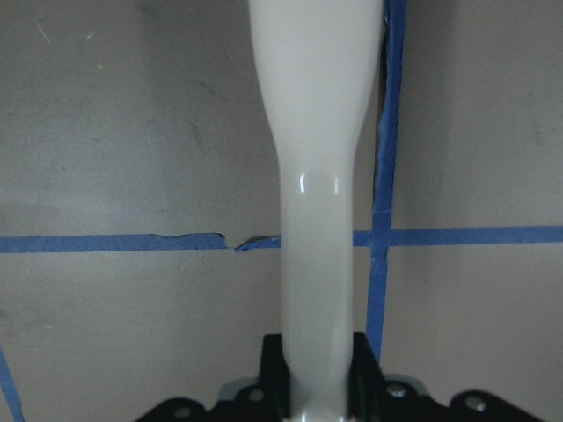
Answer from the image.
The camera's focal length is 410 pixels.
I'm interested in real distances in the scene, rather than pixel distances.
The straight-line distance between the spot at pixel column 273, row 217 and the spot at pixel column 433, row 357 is 13.4 cm.
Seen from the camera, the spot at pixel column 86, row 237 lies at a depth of 22.3 cm.
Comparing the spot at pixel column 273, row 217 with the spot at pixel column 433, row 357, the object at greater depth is the spot at pixel column 433, row 357.
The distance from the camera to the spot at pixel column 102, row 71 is 18.8 cm.
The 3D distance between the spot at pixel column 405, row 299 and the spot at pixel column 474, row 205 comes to 6.5 cm.
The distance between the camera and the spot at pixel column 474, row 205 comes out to 20.9 cm.
